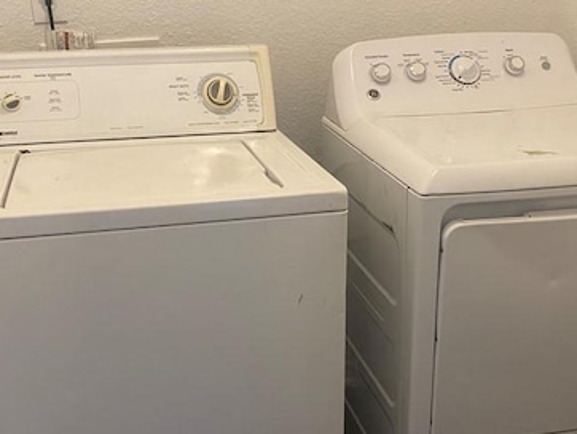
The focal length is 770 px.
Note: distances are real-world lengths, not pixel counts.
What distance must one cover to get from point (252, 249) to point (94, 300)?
246 mm

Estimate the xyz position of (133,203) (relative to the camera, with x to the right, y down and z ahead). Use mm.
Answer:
(-226, -20, 1120)

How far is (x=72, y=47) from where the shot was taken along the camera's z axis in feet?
5.49

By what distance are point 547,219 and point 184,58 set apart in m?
0.80

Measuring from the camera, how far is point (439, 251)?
1.26 meters

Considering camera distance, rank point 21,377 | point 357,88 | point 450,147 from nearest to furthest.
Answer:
1. point 21,377
2. point 450,147
3. point 357,88

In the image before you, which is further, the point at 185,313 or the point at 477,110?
the point at 477,110

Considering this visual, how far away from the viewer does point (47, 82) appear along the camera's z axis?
1.55 m

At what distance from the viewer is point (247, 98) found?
163 centimetres

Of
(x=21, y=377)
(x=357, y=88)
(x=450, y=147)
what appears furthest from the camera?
(x=357, y=88)

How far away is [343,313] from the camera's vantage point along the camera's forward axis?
4.12ft

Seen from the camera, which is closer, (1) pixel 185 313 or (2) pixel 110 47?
(1) pixel 185 313

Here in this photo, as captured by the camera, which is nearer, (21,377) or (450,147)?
(21,377)

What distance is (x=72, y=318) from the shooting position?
114cm

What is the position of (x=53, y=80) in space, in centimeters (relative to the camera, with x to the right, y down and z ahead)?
(-47, -27, 155)

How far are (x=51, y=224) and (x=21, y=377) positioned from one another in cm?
25

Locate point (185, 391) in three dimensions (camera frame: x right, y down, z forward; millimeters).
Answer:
(-162, 276, 1215)

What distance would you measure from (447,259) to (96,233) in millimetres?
560

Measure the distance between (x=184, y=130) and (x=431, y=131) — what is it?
495 millimetres

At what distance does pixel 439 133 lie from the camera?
58.5 inches

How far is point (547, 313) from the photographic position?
4.39ft

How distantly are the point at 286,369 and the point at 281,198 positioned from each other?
0.95 feet

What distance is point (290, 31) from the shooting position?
189 cm
